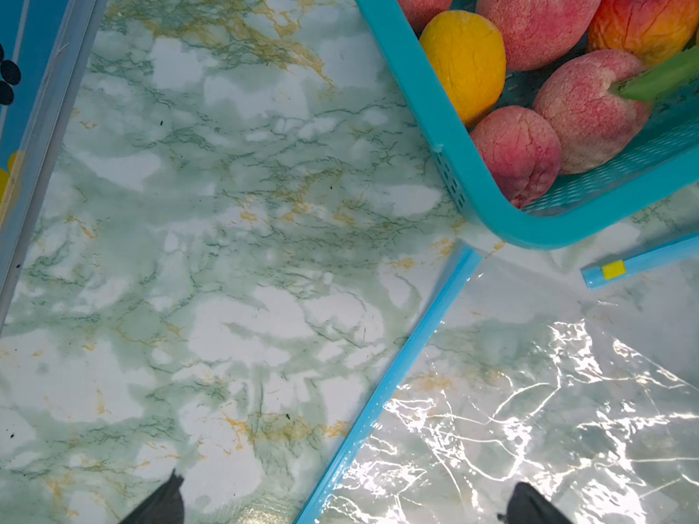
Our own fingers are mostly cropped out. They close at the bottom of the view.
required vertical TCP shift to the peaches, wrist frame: 6.6 centimetres up
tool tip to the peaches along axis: 16.0 centimetres
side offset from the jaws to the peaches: 10.3 centimetres right
